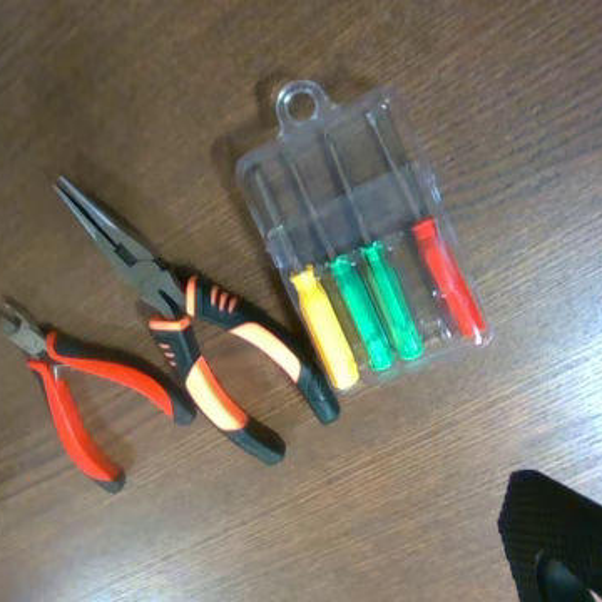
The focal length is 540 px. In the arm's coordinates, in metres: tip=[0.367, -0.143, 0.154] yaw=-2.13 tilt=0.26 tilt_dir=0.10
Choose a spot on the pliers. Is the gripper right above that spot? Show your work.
Pliers: pixel (204, 301)
Spot straight below the gripper: (295, 306)
Gap right in the picture: about -0.041 m
Gap up in the picture: about -0.001 m
Picture right, in the arm's axes = (cos(yaw), sin(yaw)) = (cos(-2.13), sin(-2.13)) = (-0.531, -0.848)
Picture up, in the arm's axes = (-sin(yaw), cos(yaw)) = (0.848, -0.531)
Move = gap right * picture right + gap up * picture up = -0.041 * (-0.531, -0.848) + (-0.001) * (0.848, -0.531) = (0.021, 0.035) m
Target = tip + move = (0.367, -0.143) + (0.021, 0.035) = (0.388, -0.108) m
Length of the move = sqrt(0.021^2 + 0.035^2) = 0.041 m
Lined up (within 0.02 m)? 0.041 >= 0.02, so no
